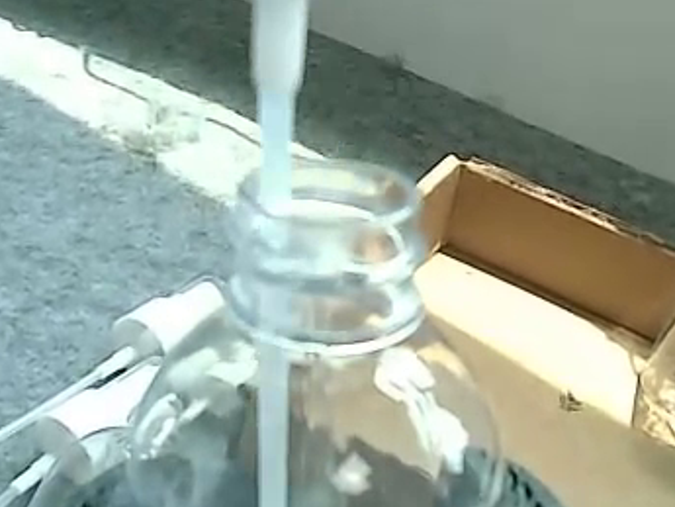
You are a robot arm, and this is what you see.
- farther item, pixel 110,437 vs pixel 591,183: Pixel 591,183
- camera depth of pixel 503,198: 35.0 centimetres
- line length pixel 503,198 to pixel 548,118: 14.3 centimetres
